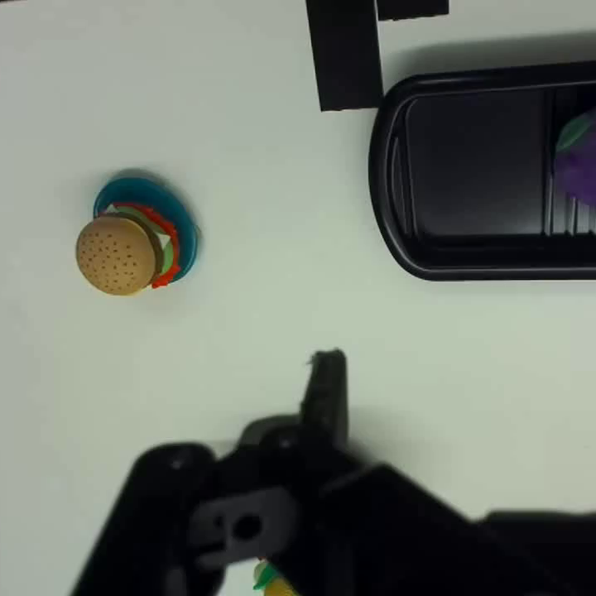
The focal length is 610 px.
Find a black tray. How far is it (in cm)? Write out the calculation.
Position in the image: (474, 220)
Opposite edges: (556, 65), (573, 278)
Span in the image = √((573 − 556)² + (278 − 65)²) = 214 px
True span ≈ 15.4 cm
Distance from the camera = focal length × true span / span in the image = 610 × 15.4 / 214 = 43.9 cm
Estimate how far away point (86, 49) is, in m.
0.482
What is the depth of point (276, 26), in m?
0.448
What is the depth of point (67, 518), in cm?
75.4
